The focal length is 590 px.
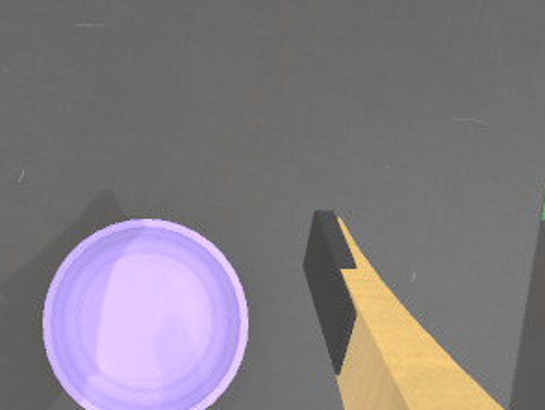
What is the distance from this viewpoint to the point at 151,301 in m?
0.240

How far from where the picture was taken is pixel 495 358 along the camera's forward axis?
0.886 feet

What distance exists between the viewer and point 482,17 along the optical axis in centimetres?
28.9

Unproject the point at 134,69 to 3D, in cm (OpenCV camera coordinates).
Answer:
(-6.2, -6.0, 25.5)

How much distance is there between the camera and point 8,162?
0.239 meters

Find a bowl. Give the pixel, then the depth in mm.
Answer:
[145, 323], 239 mm

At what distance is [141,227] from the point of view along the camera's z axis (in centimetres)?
23.2

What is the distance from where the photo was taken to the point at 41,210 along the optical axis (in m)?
0.240

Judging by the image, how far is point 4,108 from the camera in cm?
24.2

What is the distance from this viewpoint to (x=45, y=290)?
0.775 ft
